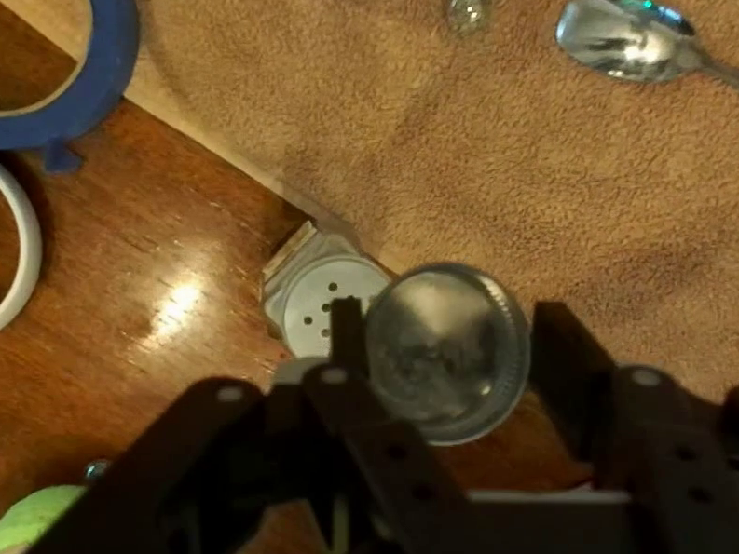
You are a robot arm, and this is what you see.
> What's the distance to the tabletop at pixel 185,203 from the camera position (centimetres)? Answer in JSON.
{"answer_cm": 31}
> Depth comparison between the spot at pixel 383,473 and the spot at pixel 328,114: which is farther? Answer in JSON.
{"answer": "spot at pixel 328,114"}
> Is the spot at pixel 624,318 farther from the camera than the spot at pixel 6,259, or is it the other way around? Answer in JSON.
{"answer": "spot at pixel 624,318"}
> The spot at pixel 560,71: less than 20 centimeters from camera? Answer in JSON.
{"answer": false}
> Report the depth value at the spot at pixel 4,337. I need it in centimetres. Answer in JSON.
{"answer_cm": 31}
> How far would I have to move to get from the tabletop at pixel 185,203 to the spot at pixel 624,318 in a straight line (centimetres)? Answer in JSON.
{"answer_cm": 22}
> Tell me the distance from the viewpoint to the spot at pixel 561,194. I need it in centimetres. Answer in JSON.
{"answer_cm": 33}
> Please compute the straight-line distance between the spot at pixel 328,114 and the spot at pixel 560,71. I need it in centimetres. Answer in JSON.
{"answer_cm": 11}
